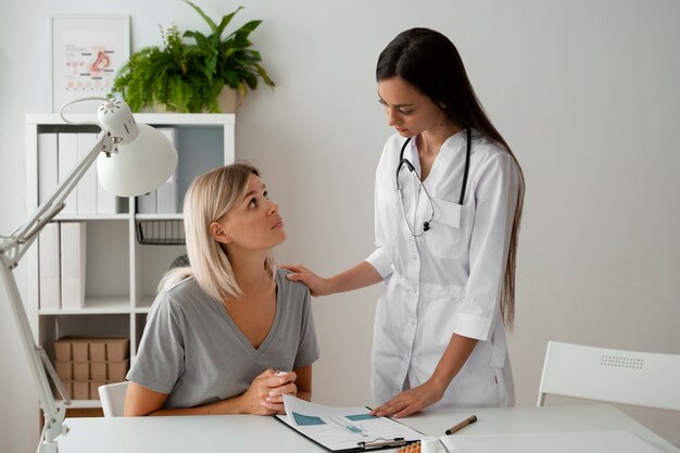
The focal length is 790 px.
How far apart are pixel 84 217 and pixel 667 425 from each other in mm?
2718

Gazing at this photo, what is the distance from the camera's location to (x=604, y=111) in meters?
3.52

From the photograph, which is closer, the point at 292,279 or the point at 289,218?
the point at 292,279

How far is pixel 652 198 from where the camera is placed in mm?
3561

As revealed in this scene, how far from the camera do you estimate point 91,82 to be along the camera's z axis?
3.25 meters

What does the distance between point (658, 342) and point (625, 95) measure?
1136 millimetres

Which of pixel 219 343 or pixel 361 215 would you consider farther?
pixel 361 215

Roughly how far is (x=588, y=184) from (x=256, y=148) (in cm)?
148

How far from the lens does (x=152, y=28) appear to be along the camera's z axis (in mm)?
3273

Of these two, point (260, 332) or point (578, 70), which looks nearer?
point (260, 332)

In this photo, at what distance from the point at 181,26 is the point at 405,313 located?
72.6 inches

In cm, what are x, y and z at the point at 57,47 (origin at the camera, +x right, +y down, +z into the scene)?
(-116, -74, 323)

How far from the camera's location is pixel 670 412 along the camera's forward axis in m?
3.60

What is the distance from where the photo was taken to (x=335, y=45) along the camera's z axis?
3357mm

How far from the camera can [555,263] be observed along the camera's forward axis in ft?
11.6

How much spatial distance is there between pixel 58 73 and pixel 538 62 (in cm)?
204

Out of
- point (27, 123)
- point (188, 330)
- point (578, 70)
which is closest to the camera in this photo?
point (188, 330)

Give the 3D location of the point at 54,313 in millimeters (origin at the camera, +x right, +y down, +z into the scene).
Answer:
(-1079, 329, 2979)

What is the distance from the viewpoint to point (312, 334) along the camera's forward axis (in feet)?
6.64

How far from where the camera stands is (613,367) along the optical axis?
2057 millimetres

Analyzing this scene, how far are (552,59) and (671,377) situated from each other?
1853 mm

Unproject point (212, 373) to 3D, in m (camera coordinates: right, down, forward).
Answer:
(-0.29, 0.33, 1.78)

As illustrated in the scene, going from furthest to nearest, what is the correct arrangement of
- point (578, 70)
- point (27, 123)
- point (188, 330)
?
point (578, 70)
point (27, 123)
point (188, 330)
